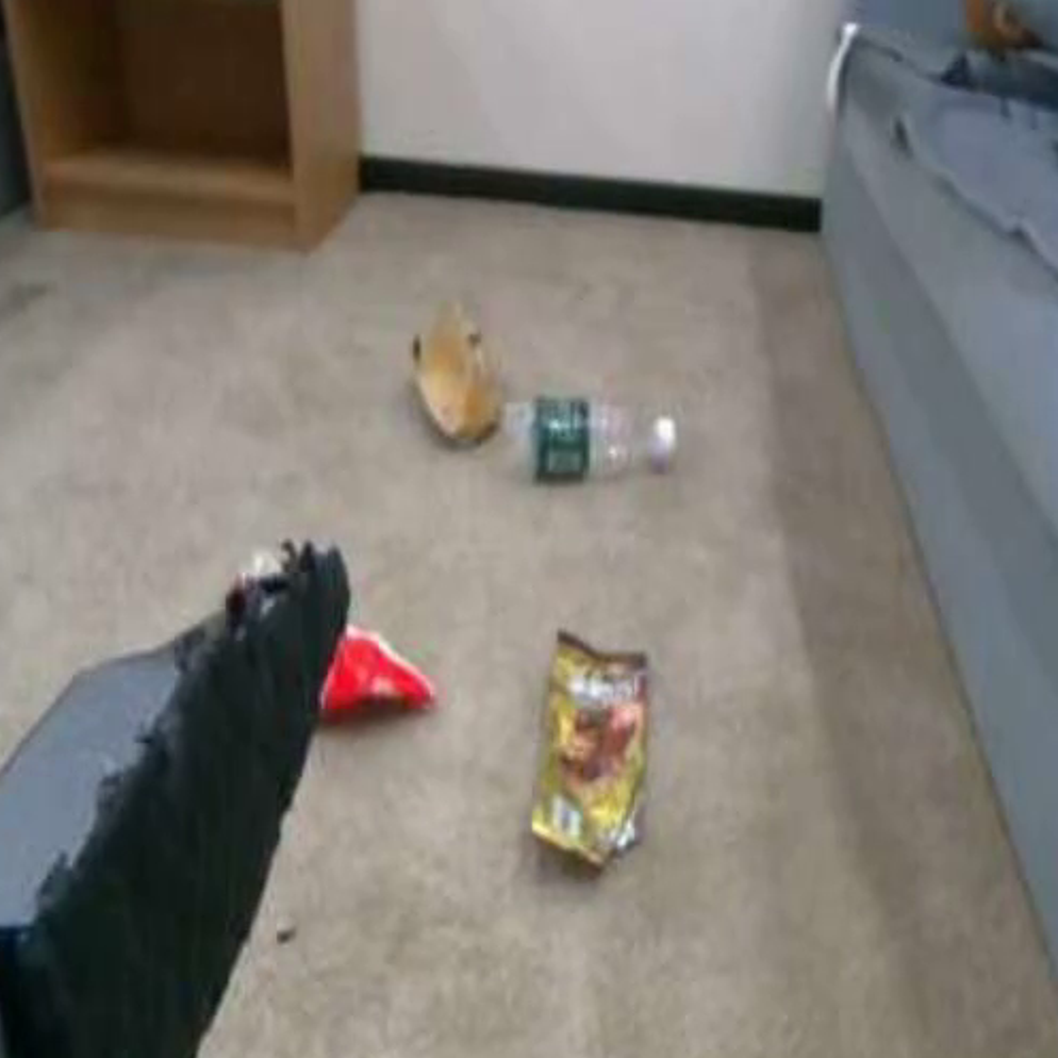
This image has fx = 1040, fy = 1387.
the tan scrap at (458, 382) end-to-end length: 145 mm.
the red-and-white wrapper at (365, 673) ↔ the tan scrap at (458, 382) distance: 450 mm.
the red-and-white wrapper at (365, 673) distance from lens: 757 mm.
Euclidean distance the yellow snack packet at (597, 748) to the small bottle at (584, 437): 371 mm.
